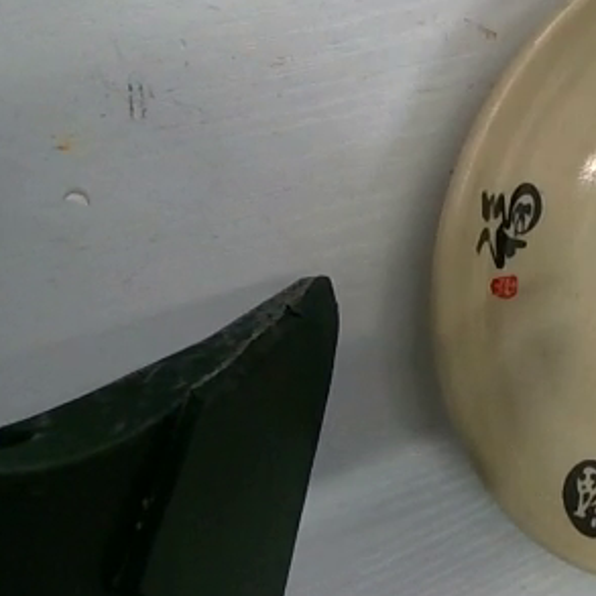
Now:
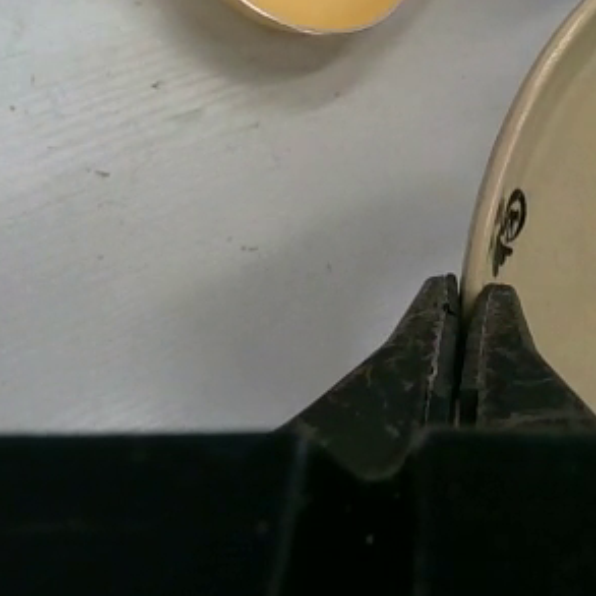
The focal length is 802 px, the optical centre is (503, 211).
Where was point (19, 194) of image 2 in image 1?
[356, 41]
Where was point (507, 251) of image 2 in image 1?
moved
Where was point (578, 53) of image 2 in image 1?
moved
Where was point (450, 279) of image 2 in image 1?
on the gripper
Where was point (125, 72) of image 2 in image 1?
out of view
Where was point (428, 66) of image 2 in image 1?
out of view
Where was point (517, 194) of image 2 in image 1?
moved
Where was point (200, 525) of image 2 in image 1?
on the gripper
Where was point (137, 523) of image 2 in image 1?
on the gripper
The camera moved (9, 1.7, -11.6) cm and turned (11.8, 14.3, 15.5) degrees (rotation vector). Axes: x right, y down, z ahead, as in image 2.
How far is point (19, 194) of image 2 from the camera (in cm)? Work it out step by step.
Same point in image 1: (356, 41)
Lens distortion: too large to triangulate
Depth by eye ≈ 25.7 cm
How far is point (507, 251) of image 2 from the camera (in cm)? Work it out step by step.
Same point in image 1: it moved, so can't triangulate
Depth by eye ≈ 16.5 cm
